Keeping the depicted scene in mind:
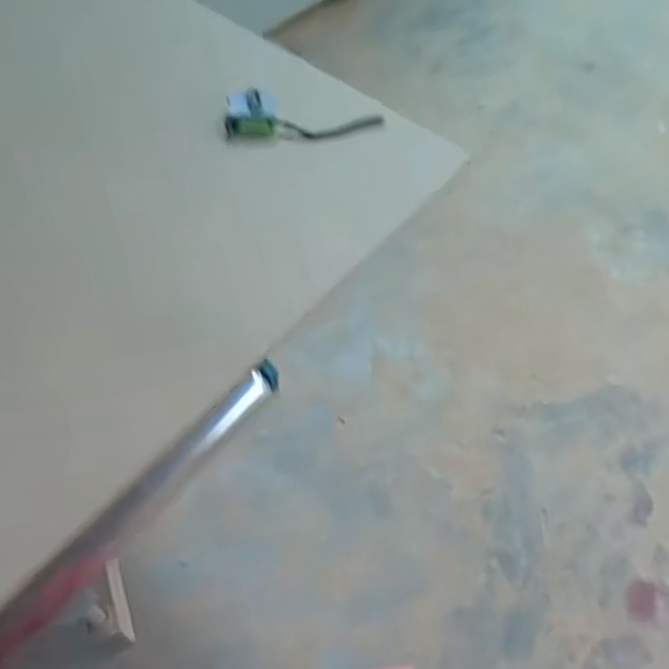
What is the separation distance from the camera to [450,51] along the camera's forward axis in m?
2.601

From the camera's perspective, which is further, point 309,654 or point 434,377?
point 434,377

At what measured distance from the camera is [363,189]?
32.42 inches

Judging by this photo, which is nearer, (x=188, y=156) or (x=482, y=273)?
(x=188, y=156)

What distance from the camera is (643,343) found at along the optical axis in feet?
5.480

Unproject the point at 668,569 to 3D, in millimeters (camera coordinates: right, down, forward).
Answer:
(735, 517, 1389)

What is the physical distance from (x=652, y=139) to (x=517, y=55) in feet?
2.068

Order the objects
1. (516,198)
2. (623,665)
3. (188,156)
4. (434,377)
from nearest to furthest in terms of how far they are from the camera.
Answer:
(188,156), (623,665), (434,377), (516,198)

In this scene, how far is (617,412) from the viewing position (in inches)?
62.08

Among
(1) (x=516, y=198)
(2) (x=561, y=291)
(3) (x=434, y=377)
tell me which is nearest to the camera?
(3) (x=434, y=377)

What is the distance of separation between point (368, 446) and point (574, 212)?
1.038m

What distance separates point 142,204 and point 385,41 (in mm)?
2209

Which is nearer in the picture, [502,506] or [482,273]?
[502,506]

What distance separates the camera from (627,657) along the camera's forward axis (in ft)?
4.228

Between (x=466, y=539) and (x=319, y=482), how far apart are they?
1.118 feet

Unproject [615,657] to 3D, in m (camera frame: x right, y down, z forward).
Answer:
(0.574, 0.658, 1.288)

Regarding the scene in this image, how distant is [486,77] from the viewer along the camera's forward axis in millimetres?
2562

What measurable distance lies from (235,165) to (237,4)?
209.5cm

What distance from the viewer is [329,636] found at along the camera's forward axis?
131.7 cm

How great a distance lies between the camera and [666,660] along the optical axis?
1.281m

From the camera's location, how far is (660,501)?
144.4cm

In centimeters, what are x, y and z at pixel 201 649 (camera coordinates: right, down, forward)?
(-27.4, 65.1, 130.3)

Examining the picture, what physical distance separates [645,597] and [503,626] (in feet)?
1.041
